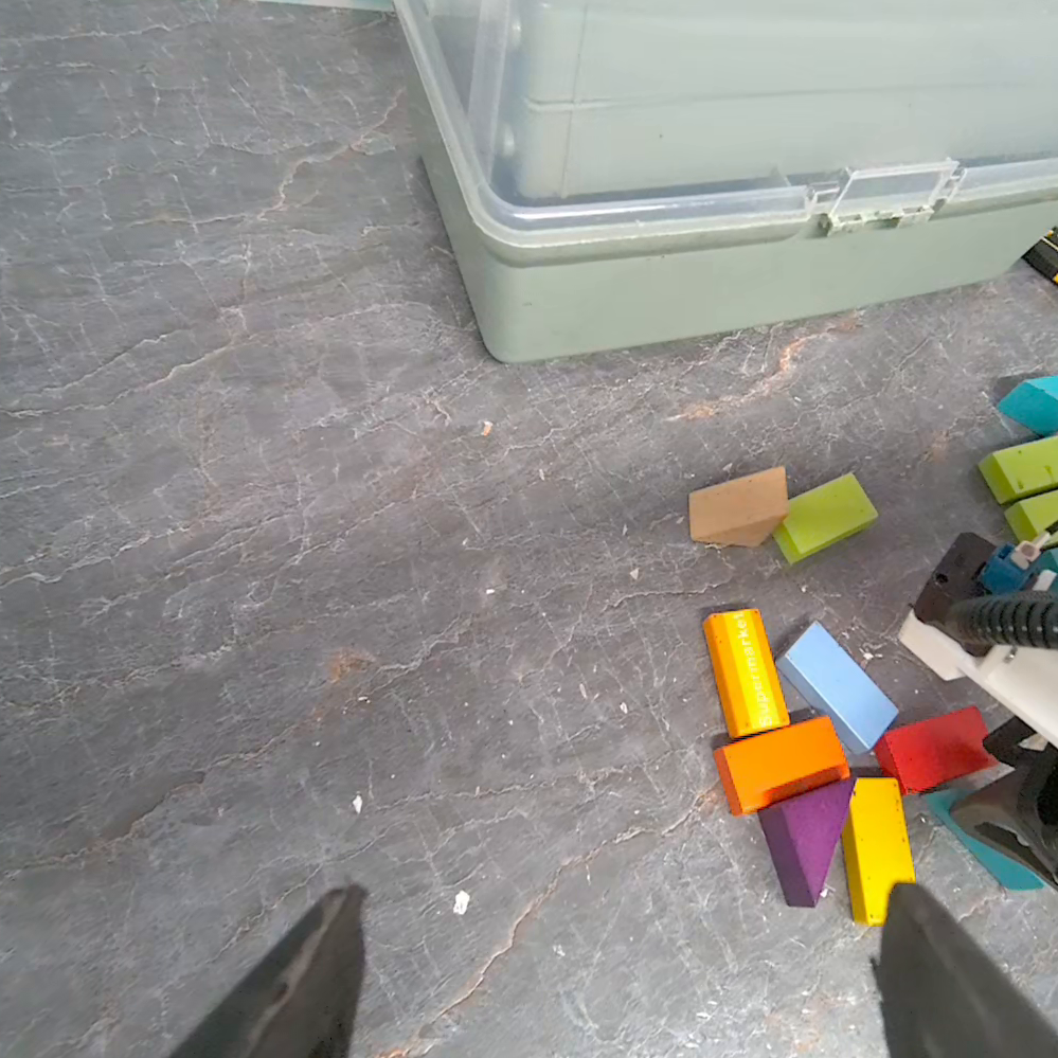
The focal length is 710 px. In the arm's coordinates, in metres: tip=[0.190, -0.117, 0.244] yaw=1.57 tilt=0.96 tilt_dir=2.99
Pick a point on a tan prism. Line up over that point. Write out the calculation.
Tan prism: at (739, 506)
Where the gripper would land: (505, 933)
Offset right in the picture: about 0.112 m
Offset up in the picture: about 0.193 m
Picture right, in the arm's axes = (cos(yaw), sin(yaw)) = (cos(1.57), sin(1.57)) = (0.001, 1.000)
Picture up, in the arm's axes = (-sin(yaw), cos(yaw)) = (-1.000, 0.001)
Move = offset right * picture right + offset up * picture up = 0.112 * (0.001, 1.000) + 0.193 * (-1.000, 0.001) = (-0.193, 0.112) m
New position = tip + move = (0.190, -0.117) + (-0.193, 0.112) = (-0.003, -0.005) m
Length of the move = sqrt((-0.193)^2 + 0.112^2) = 0.223 m
Already lined up (within 0.02 m)? 0.223 >= 0.02, so no
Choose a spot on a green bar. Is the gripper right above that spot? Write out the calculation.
Green bar: at (826, 517)
Where the gripper would land: (505, 933)
Offset right in the picture: about 0.166 m
Offset up in the picture: about 0.194 m
Picture right, in the arm's axes = (cos(yaw), sin(yaw)) = (cos(1.57), sin(1.57)) = (0.001, 1.000)
Picture up, in the arm's axes = (-sin(yaw), cos(yaw)) = (-1.000, 0.001)
Move = offset right * picture right + offset up * picture up = 0.166 * (0.001, 1.000) + 0.194 * (-1.000, 0.001) = (-0.194, 0.166) m
New position = tip + move = (0.190, -0.117) + (-0.194, 0.166) = (-0.004, 0.049) m
Length of the move = sqrt((-0.194)^2 + 0.166^2) = 0.255 m
Lined up (within 0.02 m)? 0.255 >= 0.02, so no
